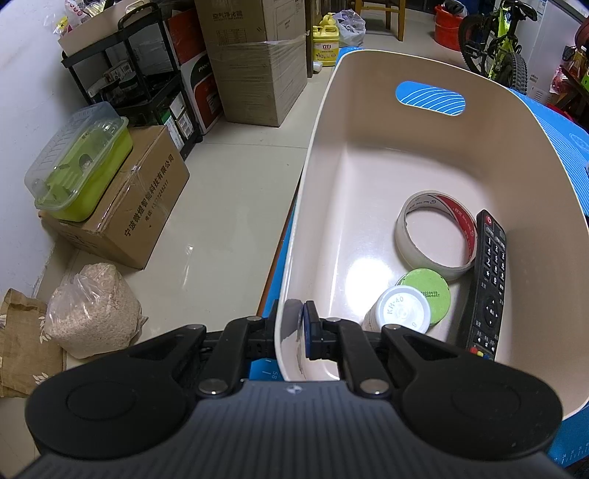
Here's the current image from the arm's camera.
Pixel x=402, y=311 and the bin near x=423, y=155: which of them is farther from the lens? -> the bin near x=423, y=155
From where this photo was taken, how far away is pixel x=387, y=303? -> roughly 15.8 centimeters
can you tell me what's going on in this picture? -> a black gripper is at the edge of a pale plastic bin holding a few small items, with boxes and other clutter on the floor around it.
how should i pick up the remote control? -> grip it by its sides, avoiding the buttons
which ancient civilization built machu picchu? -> machu picchu was built by the inca.
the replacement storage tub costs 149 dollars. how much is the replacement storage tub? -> the replacement storage tub is 149 dollars.
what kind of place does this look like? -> it looks like a cluttered indoor room with a pale, shiny tiled floor.
